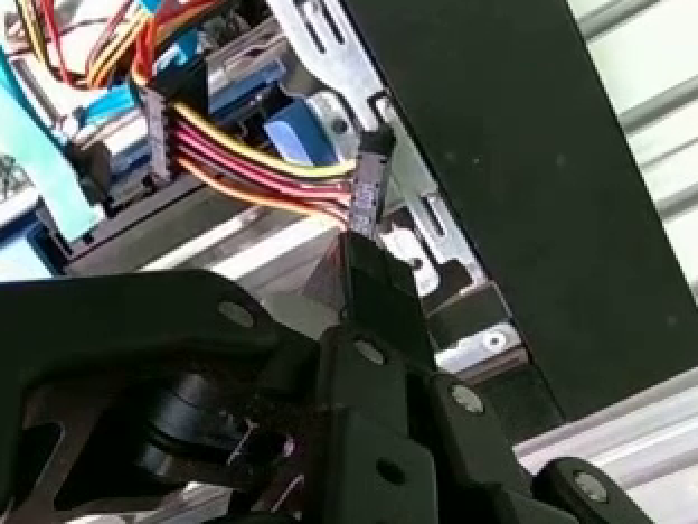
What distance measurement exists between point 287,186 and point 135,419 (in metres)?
0.087

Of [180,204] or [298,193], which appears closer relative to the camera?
[298,193]

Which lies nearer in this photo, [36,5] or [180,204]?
[180,204]

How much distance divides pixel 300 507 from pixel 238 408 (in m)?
0.027

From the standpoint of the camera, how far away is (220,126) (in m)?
0.200

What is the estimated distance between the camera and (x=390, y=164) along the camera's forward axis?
183 mm

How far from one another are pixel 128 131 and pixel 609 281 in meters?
0.114

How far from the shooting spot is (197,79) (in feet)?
0.618

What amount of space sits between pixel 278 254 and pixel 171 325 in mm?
109

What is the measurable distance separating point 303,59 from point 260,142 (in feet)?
0.089

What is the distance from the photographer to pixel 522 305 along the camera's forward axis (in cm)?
19.4

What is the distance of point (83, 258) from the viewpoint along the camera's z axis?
21.7cm

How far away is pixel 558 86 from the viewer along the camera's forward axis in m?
0.177

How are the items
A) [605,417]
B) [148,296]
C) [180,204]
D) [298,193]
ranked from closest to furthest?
[148,296], [298,193], [180,204], [605,417]

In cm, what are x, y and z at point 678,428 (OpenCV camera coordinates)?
(15.0, 7.6, 40.5)

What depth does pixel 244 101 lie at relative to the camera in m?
0.204

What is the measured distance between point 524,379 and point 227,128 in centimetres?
8.8

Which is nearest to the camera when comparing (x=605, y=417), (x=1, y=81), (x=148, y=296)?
(x=148, y=296)

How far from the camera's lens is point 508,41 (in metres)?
0.174

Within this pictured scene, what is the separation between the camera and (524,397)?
203 mm

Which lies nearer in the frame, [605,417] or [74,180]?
[74,180]

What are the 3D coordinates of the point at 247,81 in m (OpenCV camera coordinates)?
(-0.023, -0.041, 0.206)

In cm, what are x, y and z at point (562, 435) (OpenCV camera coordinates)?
(9.9, 8.1, 41.1)
